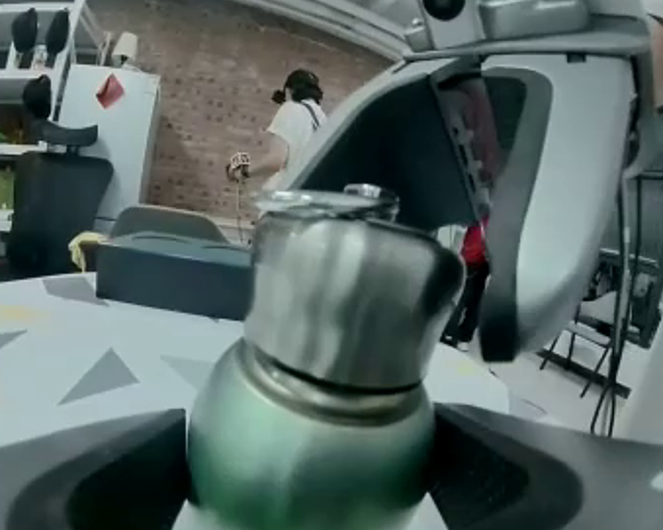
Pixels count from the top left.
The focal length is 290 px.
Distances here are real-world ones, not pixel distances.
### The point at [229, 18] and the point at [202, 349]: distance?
108.8 inches.

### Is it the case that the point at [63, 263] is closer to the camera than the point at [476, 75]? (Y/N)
N.

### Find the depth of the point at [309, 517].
2.4 inches.

